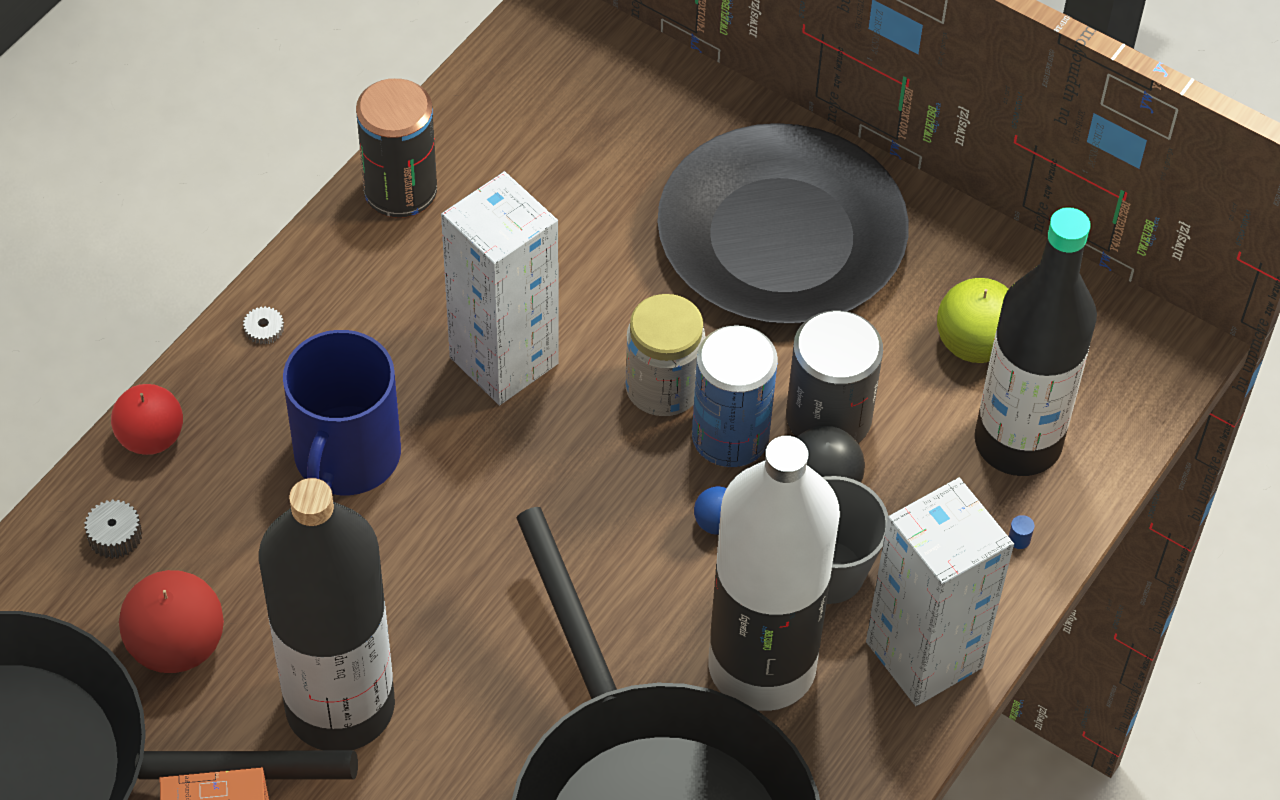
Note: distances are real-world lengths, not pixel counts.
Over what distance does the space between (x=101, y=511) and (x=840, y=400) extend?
616 mm

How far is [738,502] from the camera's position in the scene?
2.10 meters

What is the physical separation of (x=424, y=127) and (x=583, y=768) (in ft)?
1.93

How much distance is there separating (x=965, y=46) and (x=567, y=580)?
0.58 metres

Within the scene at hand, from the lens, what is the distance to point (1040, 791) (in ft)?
10.40

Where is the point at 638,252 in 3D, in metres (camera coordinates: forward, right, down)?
(2.538, -0.001, -0.131)

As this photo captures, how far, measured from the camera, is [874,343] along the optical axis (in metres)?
2.35

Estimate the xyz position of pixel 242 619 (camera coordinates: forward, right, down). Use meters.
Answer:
(2.321, -0.324, 0.179)

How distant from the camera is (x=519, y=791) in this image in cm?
219.2

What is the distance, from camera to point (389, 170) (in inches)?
98.16

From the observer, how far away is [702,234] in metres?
2.54

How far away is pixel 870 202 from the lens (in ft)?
8.40

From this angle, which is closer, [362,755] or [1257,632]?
[362,755]

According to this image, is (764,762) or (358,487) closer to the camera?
(764,762)

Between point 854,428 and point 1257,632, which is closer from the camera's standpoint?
point 854,428

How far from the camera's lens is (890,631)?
7.423 ft

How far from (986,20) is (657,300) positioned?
0.36 metres
